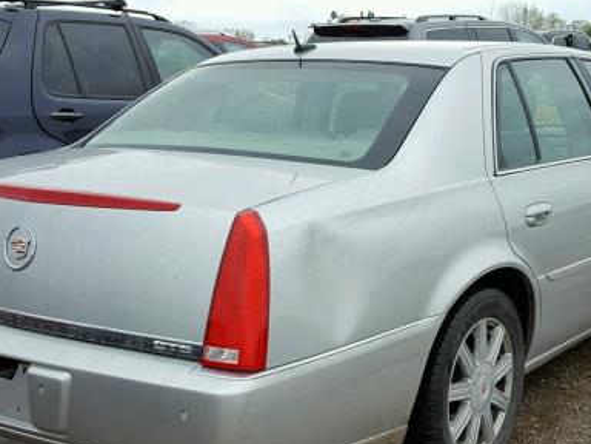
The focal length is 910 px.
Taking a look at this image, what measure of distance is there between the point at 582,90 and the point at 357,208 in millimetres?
1983

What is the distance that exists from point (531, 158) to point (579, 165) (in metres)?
0.38

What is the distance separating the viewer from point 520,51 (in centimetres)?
375

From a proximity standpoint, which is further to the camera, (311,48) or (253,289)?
(311,48)

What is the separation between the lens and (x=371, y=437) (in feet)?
8.69

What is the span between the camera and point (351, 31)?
28.6 feet

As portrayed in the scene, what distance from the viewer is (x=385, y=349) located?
2.61 m

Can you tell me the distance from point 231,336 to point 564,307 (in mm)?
1827

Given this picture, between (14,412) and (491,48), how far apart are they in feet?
7.22

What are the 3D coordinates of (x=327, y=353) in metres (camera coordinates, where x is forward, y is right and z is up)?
(2.43, 0.08, -0.35)

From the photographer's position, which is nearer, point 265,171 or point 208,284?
point 208,284

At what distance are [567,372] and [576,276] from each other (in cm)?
91

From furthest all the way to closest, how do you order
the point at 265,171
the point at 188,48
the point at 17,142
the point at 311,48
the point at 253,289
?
1. the point at 188,48
2. the point at 17,142
3. the point at 311,48
4. the point at 265,171
5. the point at 253,289

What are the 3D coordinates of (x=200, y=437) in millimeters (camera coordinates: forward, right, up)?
(2254, -236, -535)

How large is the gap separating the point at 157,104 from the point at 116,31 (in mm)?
2774

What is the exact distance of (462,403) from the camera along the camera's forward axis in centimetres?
307

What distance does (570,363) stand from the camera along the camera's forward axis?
4525 mm

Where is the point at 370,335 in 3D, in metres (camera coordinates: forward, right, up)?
(2.55, 0.21, -0.32)

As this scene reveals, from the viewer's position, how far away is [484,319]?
3.08 m

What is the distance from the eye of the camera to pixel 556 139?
3.73 m

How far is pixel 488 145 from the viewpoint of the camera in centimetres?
324

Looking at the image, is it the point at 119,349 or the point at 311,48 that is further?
the point at 311,48

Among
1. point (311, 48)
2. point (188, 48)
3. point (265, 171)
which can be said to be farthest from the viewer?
point (188, 48)
